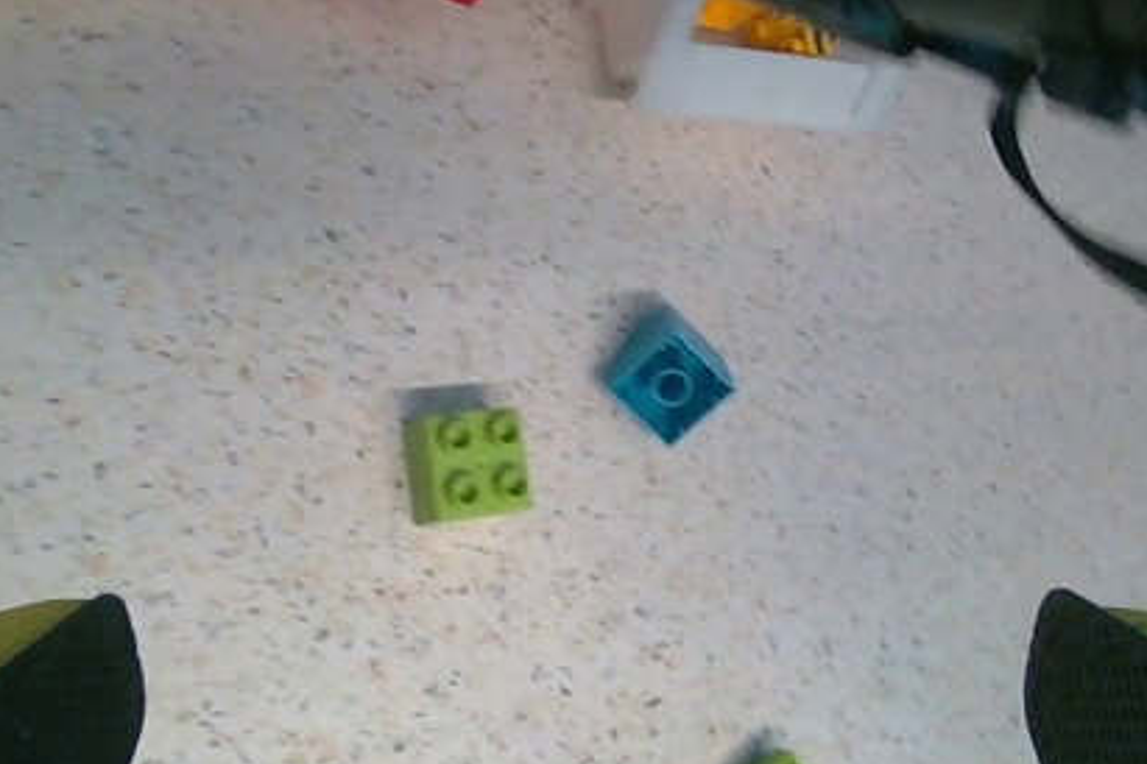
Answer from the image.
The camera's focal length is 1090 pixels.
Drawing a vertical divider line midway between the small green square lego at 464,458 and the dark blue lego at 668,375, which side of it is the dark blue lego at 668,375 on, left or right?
Right.
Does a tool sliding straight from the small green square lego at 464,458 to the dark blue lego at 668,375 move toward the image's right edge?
Yes.
